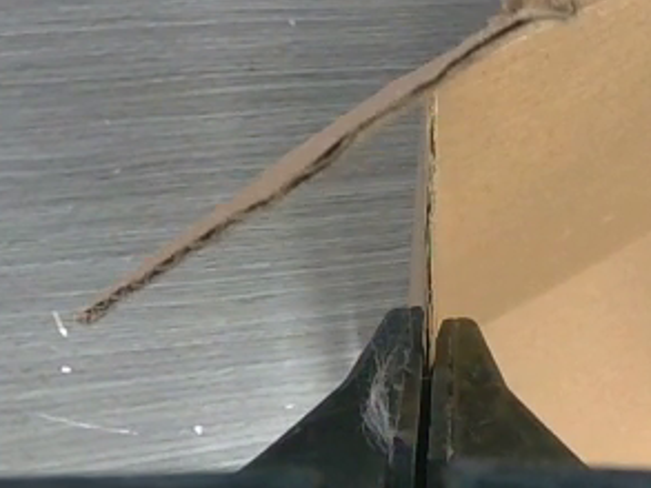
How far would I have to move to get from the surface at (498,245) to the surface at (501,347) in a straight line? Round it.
approx. 5 inches
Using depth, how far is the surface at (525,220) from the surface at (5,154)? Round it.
approx. 8 inches
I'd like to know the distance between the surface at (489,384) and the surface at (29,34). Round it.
approx. 11 inches
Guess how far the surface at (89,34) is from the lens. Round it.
approx. 14 inches
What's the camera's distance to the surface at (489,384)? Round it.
approx. 4 inches
